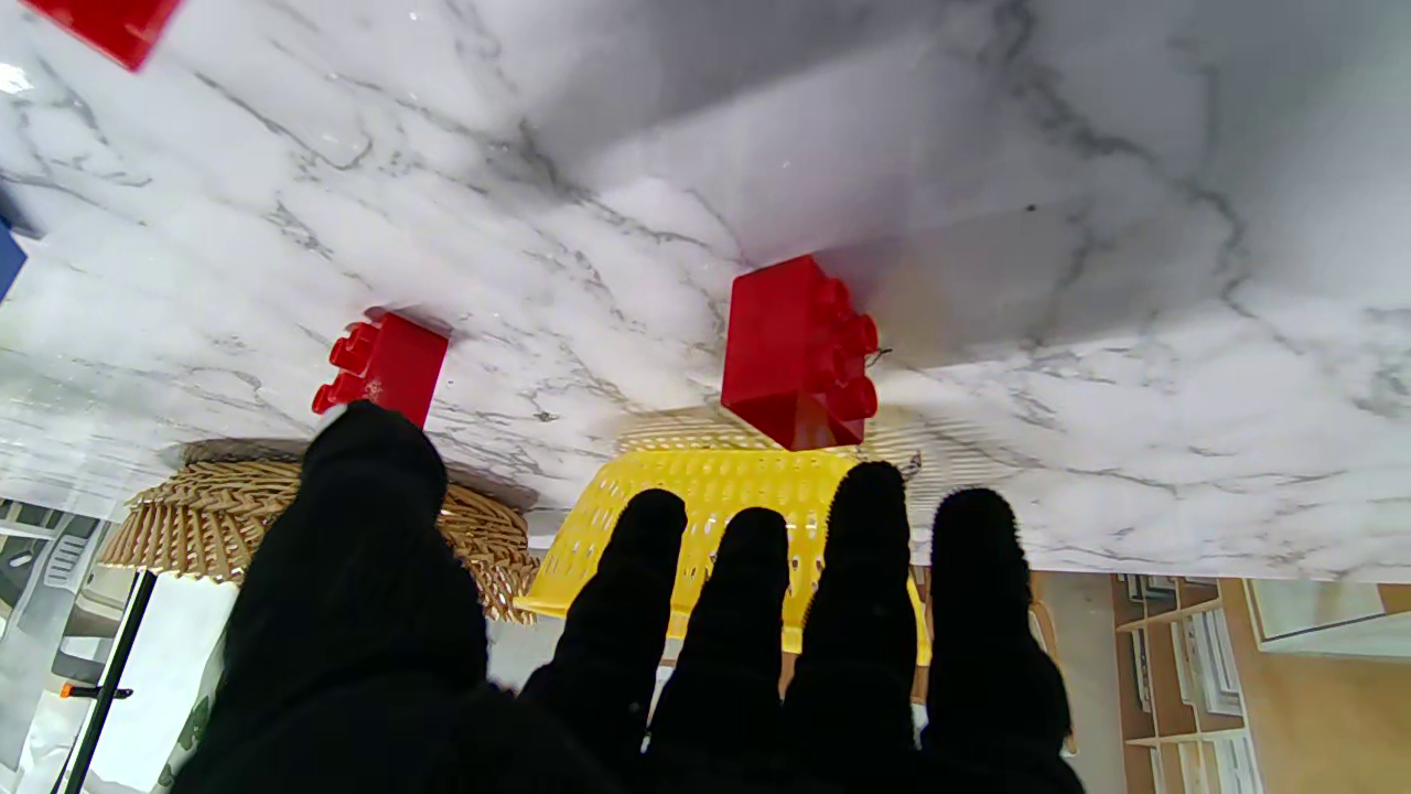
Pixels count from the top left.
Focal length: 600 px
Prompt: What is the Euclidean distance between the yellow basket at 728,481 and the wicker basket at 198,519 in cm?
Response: About 30.4 centimeters

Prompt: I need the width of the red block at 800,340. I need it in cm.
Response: About 3.3 centimeters

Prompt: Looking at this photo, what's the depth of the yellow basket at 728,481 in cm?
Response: About 21.9 centimeters

